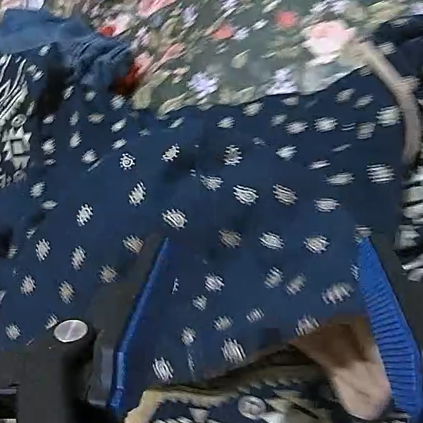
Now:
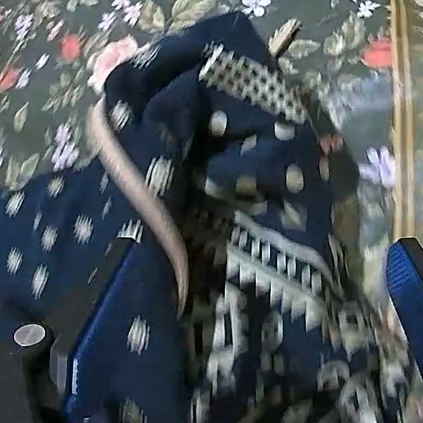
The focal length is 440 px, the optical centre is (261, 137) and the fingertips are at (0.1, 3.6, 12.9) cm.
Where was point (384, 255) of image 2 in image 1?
out of view
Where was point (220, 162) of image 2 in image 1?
out of view
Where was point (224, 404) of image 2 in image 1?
[422, 234]
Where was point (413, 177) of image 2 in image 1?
out of view
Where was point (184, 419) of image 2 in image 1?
[397, 241]
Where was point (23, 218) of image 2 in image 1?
[260, 118]
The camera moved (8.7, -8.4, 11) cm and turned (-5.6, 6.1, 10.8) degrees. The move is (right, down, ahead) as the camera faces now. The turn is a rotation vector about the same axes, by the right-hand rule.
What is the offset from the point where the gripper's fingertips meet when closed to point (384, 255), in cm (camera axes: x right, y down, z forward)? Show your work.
Same point in image 1: out of view, so can't triangulate
Estimated depth: about 18.4 cm
Right of the camera: about 5.4 cm
Down from the camera: about 5.2 cm
Offset = (right, down, depth) - fingertips = (5.4, 5.2, 18.4) - (0.1, 3.6, 12.9) = (5.3, 1.6, 5.5) cm
Between the fingers? no
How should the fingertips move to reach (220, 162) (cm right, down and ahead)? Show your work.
Same point in image 1: out of view, so can't triangulate
Estimated depth: about 16.5 cm
Right of the camera = (x - centre x) * depth / focal length = (220 - 261) * 16.5 / 440 = -1.5 cm
Down from the camera = (y - centre y) * depth / focal length = (162 - 137) * 16.5 / 440 = 0.9 cm
Offset = (right, down, depth) - fingertips = (-1.5, 0.9, 16.5) - (0.1, 3.6, 12.9) = (-1.6, -2.7, 3.6) cm
Between the fingers? no
